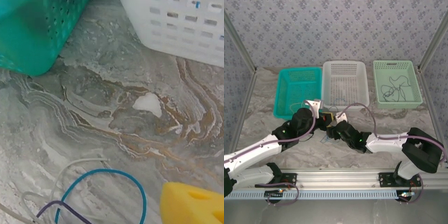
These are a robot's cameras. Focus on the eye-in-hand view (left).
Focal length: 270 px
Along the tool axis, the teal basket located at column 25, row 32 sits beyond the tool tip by 0.099 meters.
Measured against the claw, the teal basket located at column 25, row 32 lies left.
